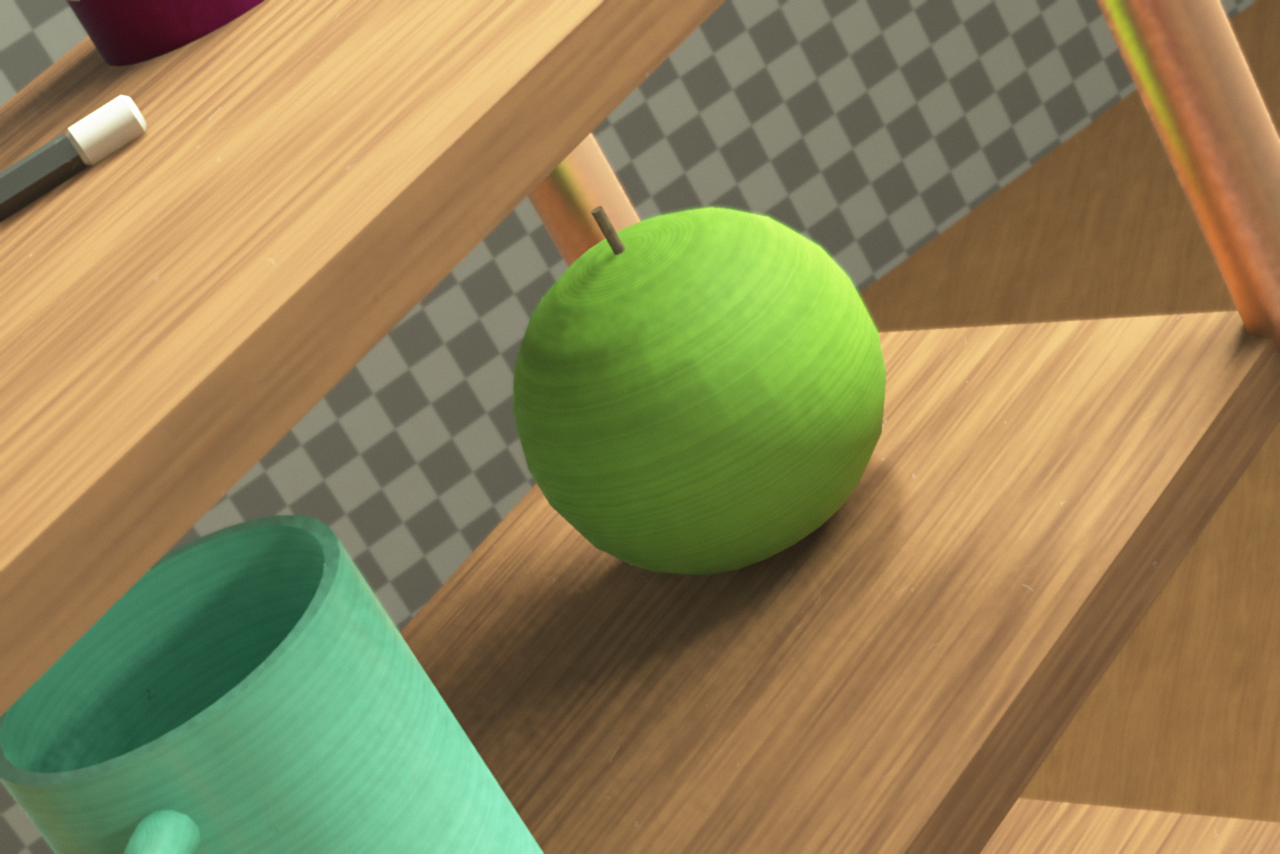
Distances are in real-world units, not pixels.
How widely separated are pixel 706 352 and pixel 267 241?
143 millimetres

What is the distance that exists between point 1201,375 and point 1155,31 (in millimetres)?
73

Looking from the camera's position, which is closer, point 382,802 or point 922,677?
point 382,802

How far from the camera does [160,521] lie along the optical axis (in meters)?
0.365

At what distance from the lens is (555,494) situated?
1.817 ft

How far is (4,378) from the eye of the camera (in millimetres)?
411

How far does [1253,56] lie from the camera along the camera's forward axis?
4041mm

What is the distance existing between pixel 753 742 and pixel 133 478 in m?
0.185

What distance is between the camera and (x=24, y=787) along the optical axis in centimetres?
45.9

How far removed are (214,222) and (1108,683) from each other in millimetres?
2599

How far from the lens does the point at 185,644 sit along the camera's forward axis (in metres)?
0.514

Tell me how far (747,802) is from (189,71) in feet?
0.550

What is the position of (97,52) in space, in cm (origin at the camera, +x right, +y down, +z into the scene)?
(-10.8, -7.5, 55.3)

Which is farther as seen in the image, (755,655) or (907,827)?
(755,655)

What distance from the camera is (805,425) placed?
535mm

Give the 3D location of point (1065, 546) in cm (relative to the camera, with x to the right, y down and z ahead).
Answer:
(8.0, 2.2, 52.1)

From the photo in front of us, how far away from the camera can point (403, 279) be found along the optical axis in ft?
1.293

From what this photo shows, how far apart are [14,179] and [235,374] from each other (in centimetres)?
12.3

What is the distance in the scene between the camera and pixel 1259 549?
301.3cm

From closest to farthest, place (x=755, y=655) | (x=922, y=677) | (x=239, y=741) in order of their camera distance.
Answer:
(x=239, y=741) < (x=922, y=677) < (x=755, y=655)

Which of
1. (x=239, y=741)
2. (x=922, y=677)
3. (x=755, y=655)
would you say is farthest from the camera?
(x=755, y=655)

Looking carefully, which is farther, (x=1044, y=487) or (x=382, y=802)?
(x=1044, y=487)

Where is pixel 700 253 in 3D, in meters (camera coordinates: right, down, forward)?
(0.012, -0.034, 0.542)
